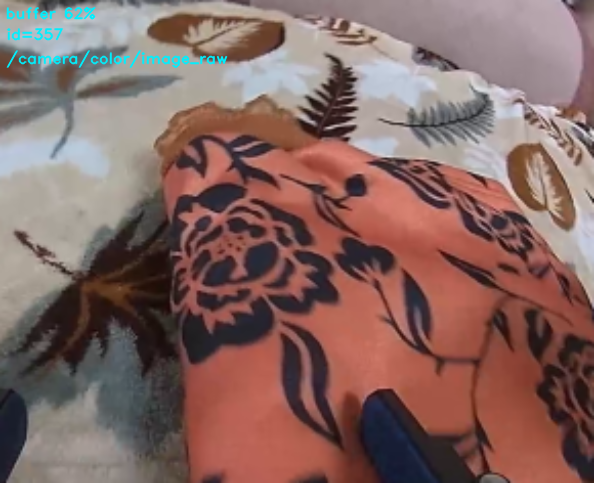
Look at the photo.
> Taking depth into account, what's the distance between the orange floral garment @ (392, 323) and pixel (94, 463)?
They're about 4.2 inches apart.
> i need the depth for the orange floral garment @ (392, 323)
Roughly 5.4 inches from the viewpoint.
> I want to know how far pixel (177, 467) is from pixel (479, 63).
Approximately 27.1 inches.
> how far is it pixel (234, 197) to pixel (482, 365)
I get 4.3 inches.
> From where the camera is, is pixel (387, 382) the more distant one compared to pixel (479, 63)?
no
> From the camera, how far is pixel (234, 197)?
Depth: 6.2 inches.
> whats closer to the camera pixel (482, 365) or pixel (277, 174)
Closer: pixel (482, 365)
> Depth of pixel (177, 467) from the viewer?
It's about 5.0 inches away.
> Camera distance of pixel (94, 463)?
Around 4.6 inches.
